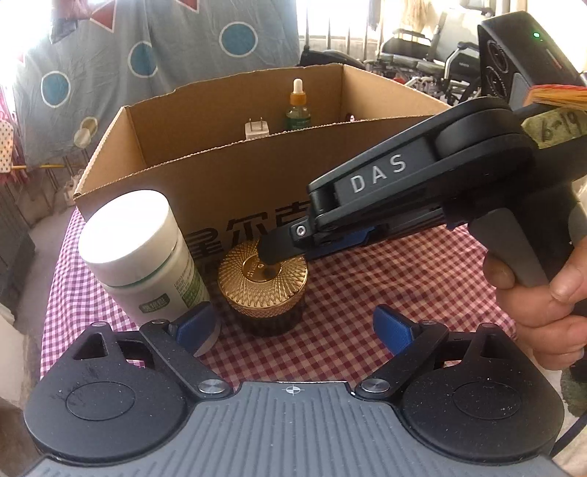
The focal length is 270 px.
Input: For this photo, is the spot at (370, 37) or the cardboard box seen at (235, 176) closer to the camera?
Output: the cardboard box seen at (235, 176)
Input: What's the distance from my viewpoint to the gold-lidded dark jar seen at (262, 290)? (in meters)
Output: about 0.158 meters
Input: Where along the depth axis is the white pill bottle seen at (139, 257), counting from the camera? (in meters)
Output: about 0.098 meters
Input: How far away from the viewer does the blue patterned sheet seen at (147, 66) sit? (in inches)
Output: about 40.5 inches
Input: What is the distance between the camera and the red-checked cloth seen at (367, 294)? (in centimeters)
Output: about 19.5 centimeters
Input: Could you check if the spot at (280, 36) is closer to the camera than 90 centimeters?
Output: no
